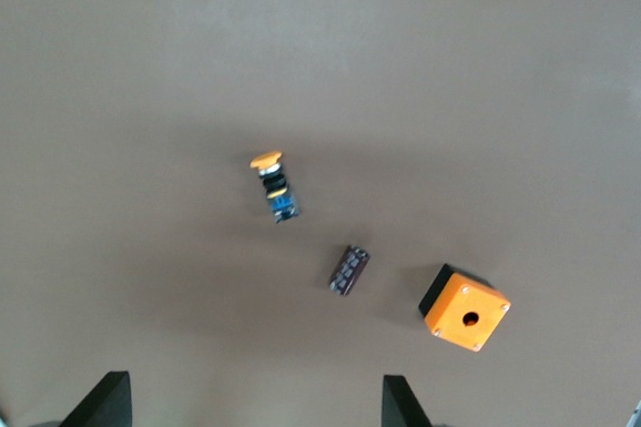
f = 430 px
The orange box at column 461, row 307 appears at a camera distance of 528 mm.
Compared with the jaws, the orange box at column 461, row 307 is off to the right.
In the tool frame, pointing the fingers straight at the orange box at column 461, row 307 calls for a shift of 228 mm to the right and 79 mm down.
